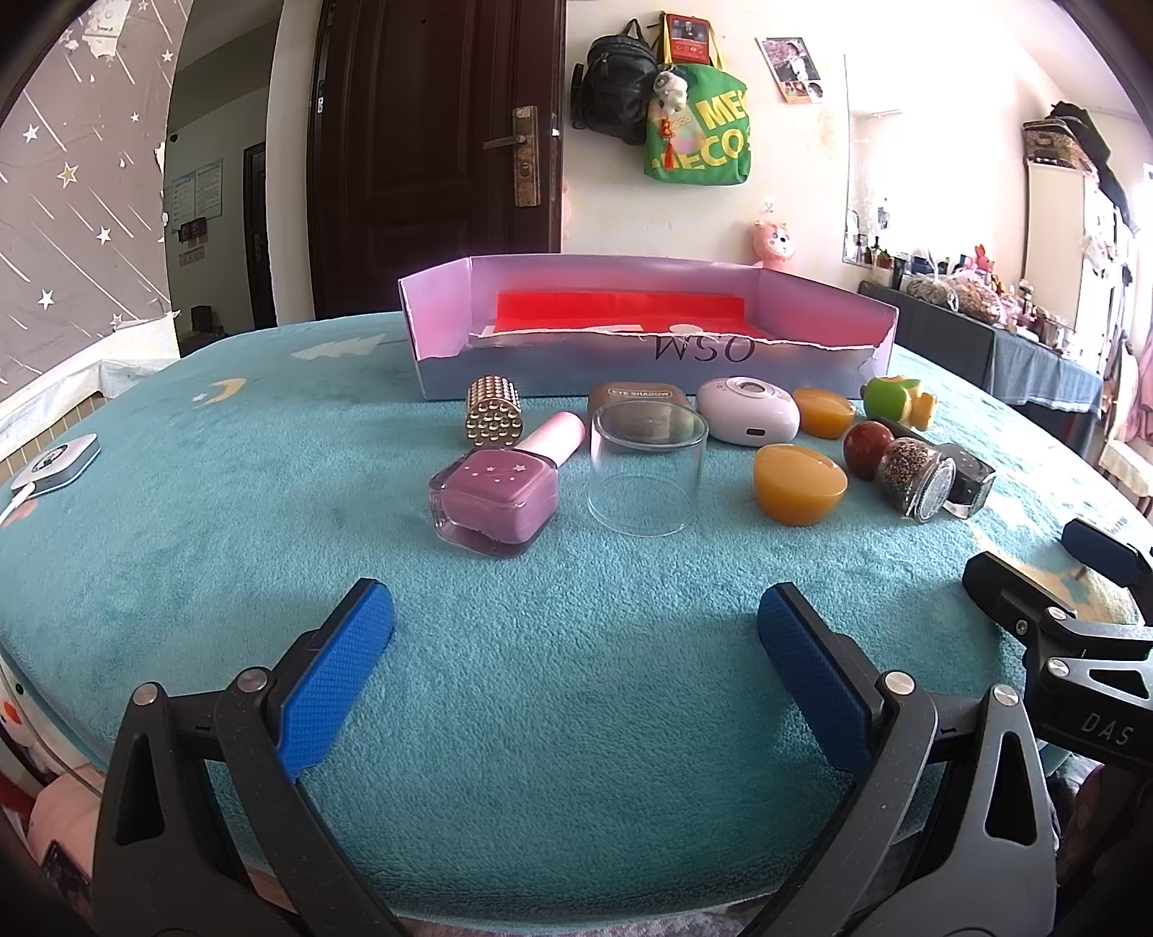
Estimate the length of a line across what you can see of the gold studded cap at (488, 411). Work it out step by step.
True size ≈ 2.4 cm
Edge pixels: (465, 411), (521, 411)
Size in pixels = 521 - 465 = 56 px
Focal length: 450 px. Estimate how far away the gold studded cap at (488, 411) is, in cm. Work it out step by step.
Distance = focal length · true size / size in pixels = 450 · 2.4 / 56 = 19.3 cm
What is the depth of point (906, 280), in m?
1.144
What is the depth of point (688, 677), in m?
0.093
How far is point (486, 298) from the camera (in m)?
0.410
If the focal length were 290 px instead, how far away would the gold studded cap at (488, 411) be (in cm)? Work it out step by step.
Distance = focal length · true size / size in pixels = 290 · 2.4 / 56 = 12.4 cm
